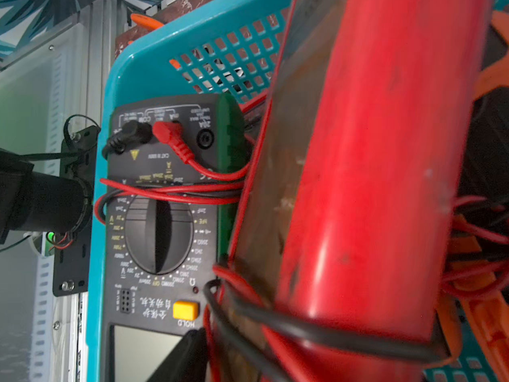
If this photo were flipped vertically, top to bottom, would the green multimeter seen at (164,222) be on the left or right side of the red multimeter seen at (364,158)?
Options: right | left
left
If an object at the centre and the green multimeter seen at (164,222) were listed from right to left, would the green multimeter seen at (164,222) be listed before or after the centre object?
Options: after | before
after
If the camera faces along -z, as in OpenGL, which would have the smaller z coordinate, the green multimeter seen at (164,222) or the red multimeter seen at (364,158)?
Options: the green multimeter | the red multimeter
the green multimeter
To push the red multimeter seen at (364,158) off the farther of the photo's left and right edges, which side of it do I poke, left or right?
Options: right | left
right
